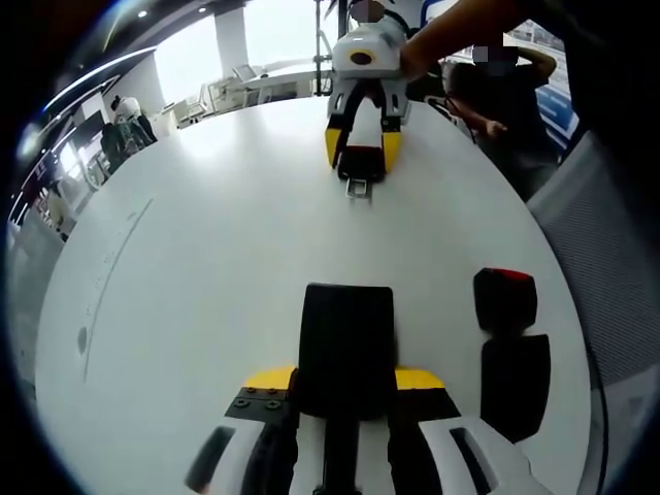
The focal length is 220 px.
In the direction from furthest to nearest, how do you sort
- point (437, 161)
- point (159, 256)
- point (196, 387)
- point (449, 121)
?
point (449, 121) → point (437, 161) → point (159, 256) → point (196, 387)

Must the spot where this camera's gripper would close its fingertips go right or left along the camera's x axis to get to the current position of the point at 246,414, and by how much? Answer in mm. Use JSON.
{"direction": "left", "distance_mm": 39}

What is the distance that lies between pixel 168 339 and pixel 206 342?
44mm

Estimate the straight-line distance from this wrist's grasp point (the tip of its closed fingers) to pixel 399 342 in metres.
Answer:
0.041

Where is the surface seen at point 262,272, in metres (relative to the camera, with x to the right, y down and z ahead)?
(-0.063, 0.007, 0.168)

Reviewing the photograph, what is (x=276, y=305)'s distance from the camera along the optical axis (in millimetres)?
152

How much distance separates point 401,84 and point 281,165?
0.620ft

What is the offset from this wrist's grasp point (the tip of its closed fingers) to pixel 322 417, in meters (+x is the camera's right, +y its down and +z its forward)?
(-0.013, 0.017, -0.028)

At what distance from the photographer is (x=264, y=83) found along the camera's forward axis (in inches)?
53.20

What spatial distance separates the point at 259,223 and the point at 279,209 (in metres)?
0.025

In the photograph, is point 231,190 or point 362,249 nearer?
point 362,249

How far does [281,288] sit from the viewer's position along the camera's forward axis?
0.160 metres

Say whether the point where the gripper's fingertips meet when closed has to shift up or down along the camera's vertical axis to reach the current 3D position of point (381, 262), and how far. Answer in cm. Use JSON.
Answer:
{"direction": "up", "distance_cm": 5.9}

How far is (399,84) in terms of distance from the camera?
0.190 m

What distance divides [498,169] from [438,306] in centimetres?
29.8

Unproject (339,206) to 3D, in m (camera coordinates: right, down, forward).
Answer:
(-0.001, -0.056, 0.208)

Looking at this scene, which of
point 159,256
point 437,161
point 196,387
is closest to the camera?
point 196,387

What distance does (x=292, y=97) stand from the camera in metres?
1.939

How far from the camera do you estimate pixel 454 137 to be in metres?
0.330

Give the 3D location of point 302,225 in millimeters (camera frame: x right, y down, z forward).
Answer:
(-35, -35, 196)

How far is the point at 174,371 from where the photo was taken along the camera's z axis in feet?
0.389

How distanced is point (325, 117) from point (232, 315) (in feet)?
1.352

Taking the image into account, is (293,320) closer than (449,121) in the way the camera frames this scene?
Yes

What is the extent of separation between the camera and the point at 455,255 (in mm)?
174

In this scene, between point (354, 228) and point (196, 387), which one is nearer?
point (196, 387)

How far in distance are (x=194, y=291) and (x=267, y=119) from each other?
16.87 inches

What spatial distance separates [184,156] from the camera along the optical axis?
0.333 metres
